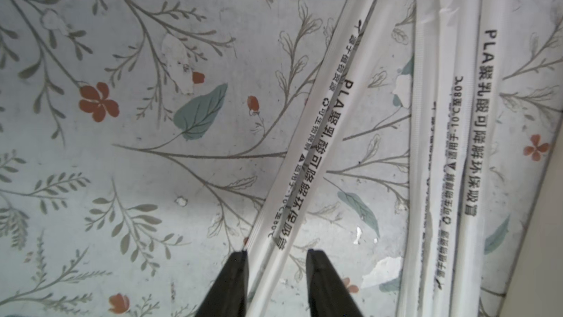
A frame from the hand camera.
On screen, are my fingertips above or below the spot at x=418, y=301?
above

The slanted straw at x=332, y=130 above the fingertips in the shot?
yes

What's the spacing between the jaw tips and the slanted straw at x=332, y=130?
61 mm

